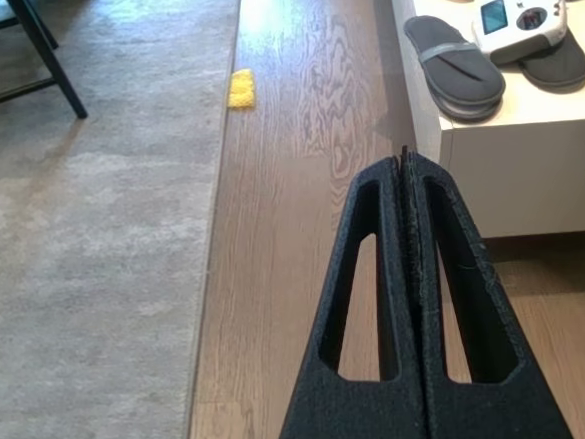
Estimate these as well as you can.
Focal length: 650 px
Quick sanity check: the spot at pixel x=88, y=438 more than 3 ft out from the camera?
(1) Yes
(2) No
1
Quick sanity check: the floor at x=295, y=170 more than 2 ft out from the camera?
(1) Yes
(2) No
1
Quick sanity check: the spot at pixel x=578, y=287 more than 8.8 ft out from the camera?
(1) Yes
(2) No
2
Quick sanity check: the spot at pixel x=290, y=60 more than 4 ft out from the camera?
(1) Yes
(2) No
1
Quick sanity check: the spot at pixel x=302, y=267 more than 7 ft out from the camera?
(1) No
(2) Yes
1
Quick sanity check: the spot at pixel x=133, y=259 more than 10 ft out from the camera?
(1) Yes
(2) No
2
